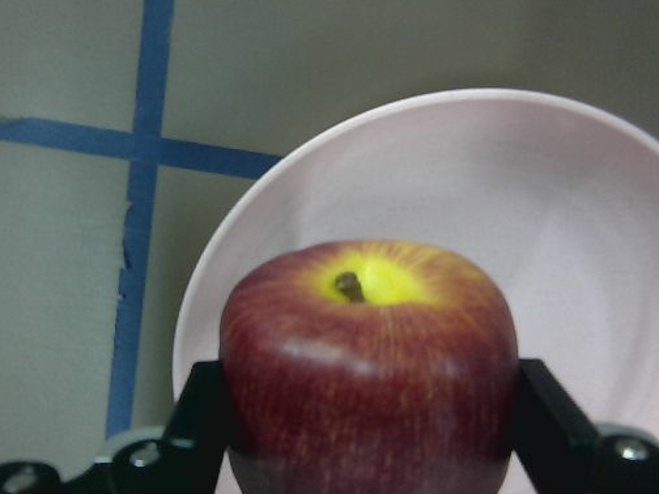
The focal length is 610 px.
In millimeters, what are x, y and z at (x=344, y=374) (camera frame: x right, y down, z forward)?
(3, 24, 116)

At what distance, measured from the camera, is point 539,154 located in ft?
0.663

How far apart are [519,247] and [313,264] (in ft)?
0.338

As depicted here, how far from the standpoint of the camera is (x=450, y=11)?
19.9cm

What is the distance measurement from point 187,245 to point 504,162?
11.4cm

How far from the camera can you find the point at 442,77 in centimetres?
20.6

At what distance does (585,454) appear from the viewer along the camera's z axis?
0.109 m

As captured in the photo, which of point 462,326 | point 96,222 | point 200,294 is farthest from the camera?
point 96,222

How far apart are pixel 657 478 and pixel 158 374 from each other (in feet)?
0.595

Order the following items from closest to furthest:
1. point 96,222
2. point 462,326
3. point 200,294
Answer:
1. point 462,326
2. point 200,294
3. point 96,222

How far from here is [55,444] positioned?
0.800 ft

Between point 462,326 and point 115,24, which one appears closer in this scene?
point 462,326

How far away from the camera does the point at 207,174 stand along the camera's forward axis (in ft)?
0.701

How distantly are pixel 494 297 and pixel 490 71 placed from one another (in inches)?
3.85

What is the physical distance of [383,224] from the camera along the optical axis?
215mm

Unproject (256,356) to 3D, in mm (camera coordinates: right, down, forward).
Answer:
(-15, 22, 125)

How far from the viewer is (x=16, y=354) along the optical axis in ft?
0.761

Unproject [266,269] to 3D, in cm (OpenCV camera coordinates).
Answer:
(-1.5, 0.5, 14.6)

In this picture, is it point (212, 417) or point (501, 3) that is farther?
point (501, 3)

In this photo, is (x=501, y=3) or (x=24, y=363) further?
(x=24, y=363)

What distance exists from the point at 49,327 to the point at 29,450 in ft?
0.183

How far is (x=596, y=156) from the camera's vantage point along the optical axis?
19.7 cm

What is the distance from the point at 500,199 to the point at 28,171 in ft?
0.540
